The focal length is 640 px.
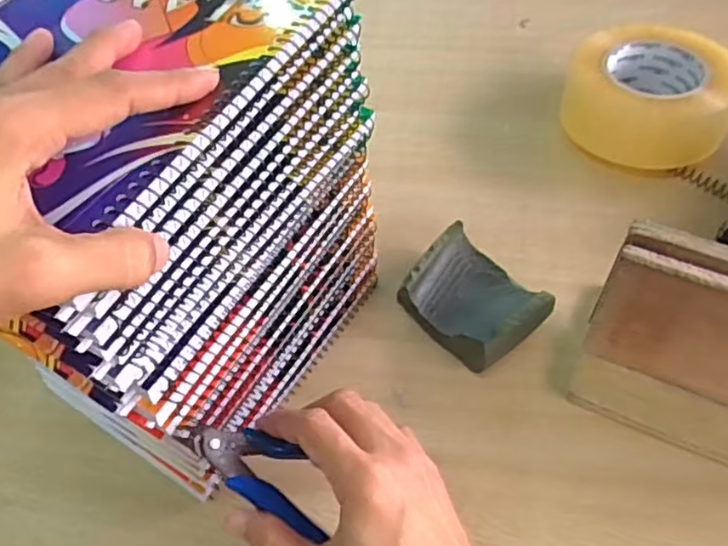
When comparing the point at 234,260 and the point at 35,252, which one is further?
the point at 234,260

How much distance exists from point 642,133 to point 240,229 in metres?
0.369

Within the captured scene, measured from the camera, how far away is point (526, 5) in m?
0.687

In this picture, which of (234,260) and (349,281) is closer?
(234,260)

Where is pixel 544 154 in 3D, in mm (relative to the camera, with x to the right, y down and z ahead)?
(155, -102, 552)

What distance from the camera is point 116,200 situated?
222 millimetres

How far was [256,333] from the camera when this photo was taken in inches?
13.89

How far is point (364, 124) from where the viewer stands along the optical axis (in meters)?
0.358

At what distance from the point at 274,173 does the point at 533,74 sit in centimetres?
39.6

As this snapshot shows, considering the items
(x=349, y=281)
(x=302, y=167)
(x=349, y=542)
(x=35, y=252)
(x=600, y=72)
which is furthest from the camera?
(x=600, y=72)

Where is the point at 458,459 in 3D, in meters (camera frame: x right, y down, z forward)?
(0.058, 0.115, 0.397)

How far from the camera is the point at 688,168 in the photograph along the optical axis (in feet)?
1.719

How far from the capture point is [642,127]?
51.4 cm

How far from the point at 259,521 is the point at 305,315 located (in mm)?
139

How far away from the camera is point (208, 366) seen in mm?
319

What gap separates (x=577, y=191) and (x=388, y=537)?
348mm

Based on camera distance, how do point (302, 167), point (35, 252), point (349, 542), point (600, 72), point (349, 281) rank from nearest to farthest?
1. point (35, 252)
2. point (349, 542)
3. point (302, 167)
4. point (349, 281)
5. point (600, 72)

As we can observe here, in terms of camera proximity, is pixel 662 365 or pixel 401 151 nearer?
pixel 662 365

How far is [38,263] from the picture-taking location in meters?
0.181

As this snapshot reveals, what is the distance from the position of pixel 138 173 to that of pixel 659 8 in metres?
0.644

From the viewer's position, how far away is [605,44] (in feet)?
1.736

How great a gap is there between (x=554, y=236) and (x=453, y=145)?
126 millimetres

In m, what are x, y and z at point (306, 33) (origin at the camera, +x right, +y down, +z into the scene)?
(-0.025, -0.105, 0.279)
